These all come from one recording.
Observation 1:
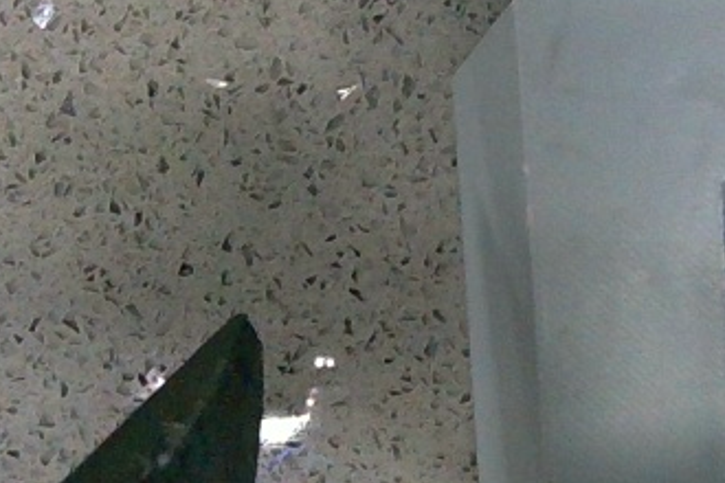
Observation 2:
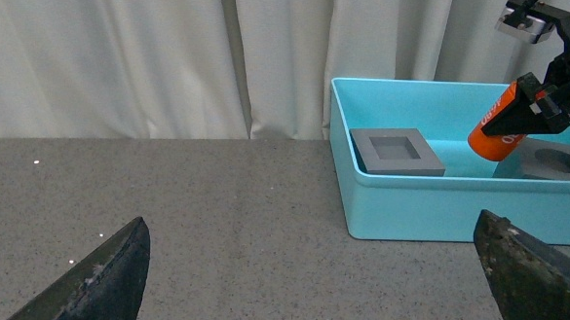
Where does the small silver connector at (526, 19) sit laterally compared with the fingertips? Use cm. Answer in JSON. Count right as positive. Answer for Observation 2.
{"right_cm": 23.3}

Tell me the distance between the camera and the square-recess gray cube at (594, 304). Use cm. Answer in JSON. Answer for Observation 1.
{"estimate_cm": 8.7}

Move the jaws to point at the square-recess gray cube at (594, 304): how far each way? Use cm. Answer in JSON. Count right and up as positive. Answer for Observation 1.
{"right_cm": 0.6, "up_cm": 1.3}

